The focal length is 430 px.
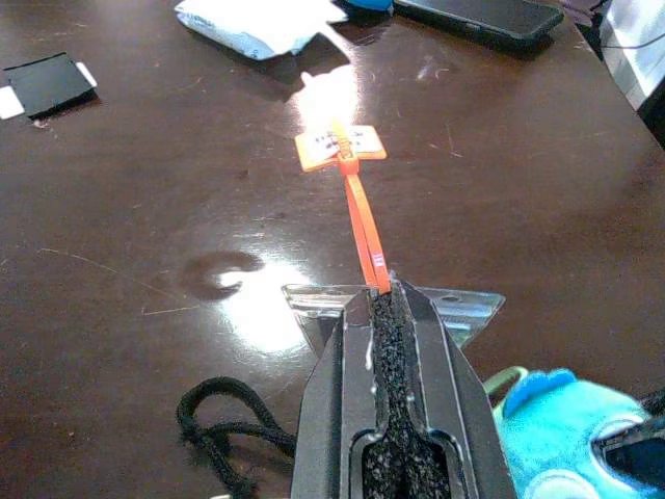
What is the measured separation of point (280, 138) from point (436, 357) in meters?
0.281

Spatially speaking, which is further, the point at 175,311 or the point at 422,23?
the point at 422,23

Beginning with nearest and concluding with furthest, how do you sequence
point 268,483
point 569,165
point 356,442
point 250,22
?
point 356,442 < point 268,483 < point 569,165 < point 250,22

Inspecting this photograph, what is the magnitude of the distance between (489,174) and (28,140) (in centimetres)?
36.1

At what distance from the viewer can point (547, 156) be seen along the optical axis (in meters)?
0.308

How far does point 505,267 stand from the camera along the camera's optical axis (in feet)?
0.800

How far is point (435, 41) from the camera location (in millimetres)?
417

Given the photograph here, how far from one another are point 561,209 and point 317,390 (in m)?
0.252

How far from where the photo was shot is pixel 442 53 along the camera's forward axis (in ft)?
1.319

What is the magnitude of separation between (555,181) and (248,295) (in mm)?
219

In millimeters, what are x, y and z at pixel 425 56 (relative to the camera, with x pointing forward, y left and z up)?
(399, -85, 181)

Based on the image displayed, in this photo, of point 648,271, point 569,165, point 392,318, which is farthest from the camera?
point 569,165

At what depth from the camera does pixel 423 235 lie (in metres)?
0.263

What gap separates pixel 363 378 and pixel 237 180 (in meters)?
0.250

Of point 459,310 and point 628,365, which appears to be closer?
point 459,310

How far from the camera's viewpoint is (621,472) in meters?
0.137

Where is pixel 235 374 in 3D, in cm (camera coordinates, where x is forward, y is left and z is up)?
(20.9, 4.9, -6.3)

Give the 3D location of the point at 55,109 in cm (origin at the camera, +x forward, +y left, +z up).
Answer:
(36.7, 24.3, 12.0)

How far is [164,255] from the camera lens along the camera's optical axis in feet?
0.862

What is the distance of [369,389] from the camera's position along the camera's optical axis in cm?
7.3

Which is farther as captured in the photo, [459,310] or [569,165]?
[569,165]

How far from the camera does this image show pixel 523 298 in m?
0.230

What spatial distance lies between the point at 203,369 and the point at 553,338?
0.177 m
